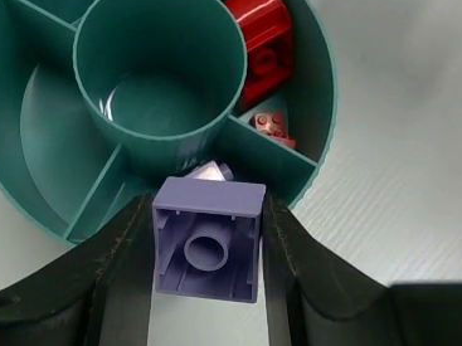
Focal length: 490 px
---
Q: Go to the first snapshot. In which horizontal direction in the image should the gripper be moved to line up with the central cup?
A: Left.
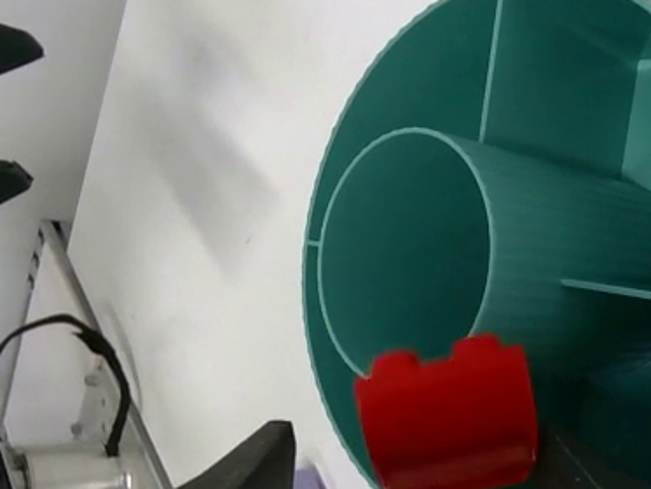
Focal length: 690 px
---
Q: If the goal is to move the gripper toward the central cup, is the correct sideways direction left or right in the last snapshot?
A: Right.
